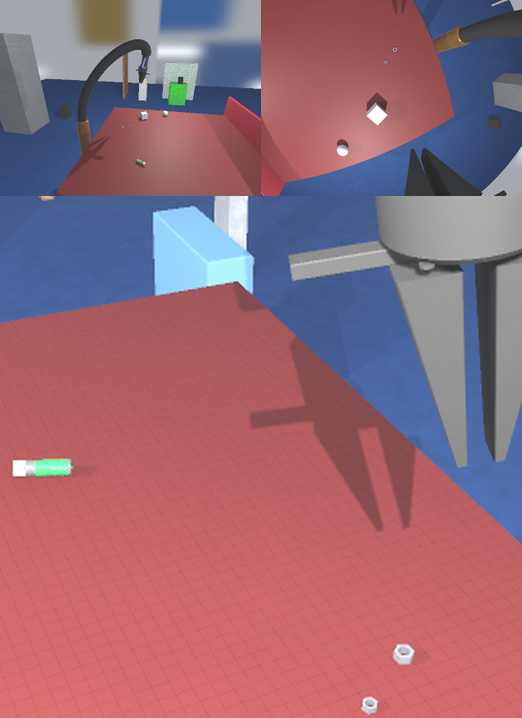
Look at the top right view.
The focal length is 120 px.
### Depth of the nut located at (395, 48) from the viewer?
about 15.7 inches

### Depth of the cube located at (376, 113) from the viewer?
about 14.9 inches

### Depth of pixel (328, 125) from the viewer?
about 15.7 inches

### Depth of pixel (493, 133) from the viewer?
about 73.4 inches

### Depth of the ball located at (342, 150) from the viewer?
about 15.1 inches

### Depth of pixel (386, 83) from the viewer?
about 16.4 inches

